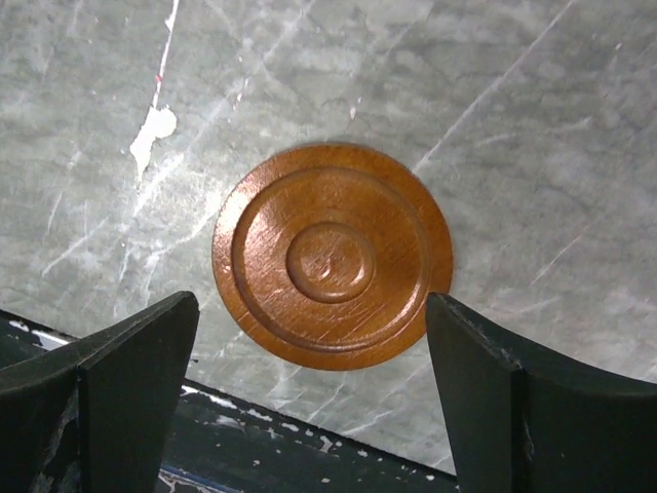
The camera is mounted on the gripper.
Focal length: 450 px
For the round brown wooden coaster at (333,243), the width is 11.1 cm.
